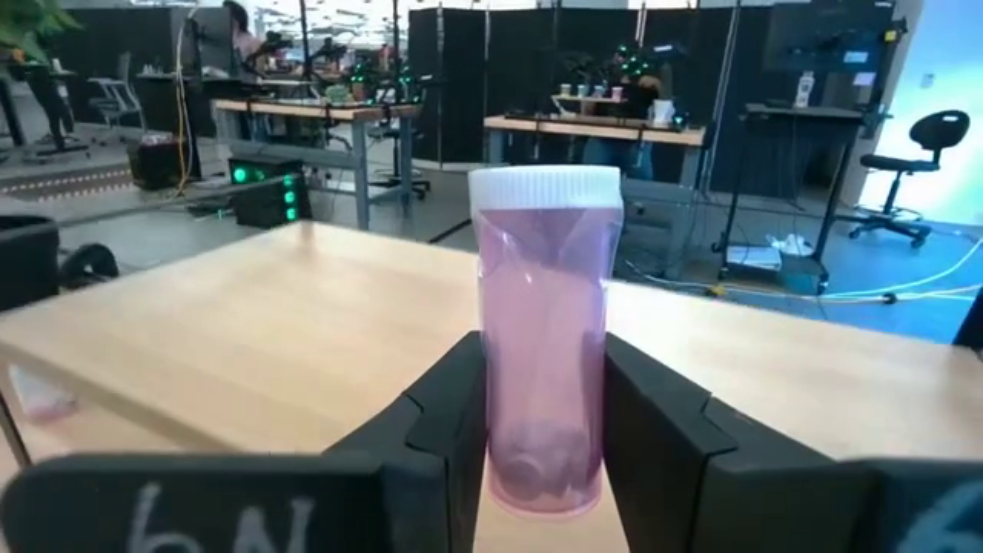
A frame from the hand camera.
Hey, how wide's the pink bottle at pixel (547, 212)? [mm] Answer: about 22 mm
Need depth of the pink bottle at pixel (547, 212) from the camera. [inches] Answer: about 3.1 in
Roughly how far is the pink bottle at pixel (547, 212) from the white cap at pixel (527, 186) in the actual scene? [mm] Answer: about 5 mm
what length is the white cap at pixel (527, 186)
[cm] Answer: about 2.5 cm
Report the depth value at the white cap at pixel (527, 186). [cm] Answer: about 7.9 cm
